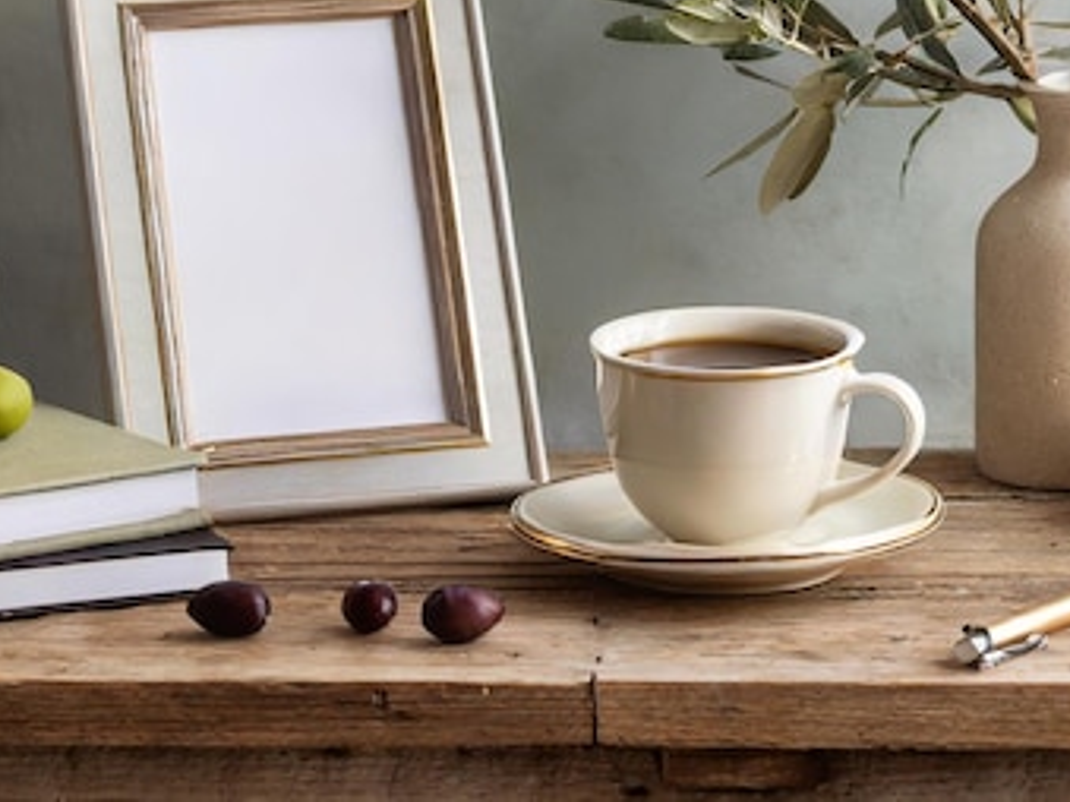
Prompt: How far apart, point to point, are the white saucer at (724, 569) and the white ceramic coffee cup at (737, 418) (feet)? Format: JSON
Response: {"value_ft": 0.2}

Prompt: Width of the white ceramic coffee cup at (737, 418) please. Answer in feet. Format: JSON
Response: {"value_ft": 0.4}

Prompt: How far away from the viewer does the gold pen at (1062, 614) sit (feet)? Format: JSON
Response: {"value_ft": 4.3}

